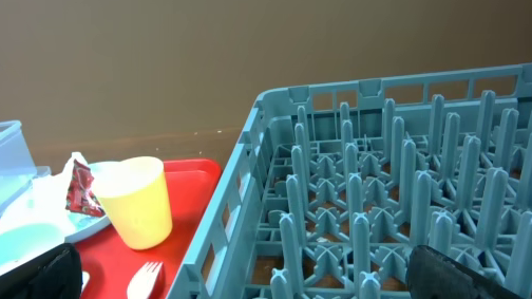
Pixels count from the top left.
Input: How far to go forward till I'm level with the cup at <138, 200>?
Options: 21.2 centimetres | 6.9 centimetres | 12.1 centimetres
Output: 21.2 centimetres
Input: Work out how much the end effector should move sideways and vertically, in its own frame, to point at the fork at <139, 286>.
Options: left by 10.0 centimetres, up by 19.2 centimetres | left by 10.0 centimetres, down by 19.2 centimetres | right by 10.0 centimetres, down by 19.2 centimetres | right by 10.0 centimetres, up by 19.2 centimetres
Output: left by 10.0 centimetres, down by 19.2 centimetres
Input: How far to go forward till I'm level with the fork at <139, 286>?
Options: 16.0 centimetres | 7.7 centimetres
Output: 16.0 centimetres
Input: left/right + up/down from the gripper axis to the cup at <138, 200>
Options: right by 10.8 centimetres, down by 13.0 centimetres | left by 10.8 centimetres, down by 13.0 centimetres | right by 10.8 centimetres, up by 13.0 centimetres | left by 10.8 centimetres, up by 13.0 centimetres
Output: left by 10.8 centimetres, down by 13.0 centimetres
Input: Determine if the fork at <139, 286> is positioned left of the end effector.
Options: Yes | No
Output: Yes
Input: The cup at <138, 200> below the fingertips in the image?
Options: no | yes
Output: no
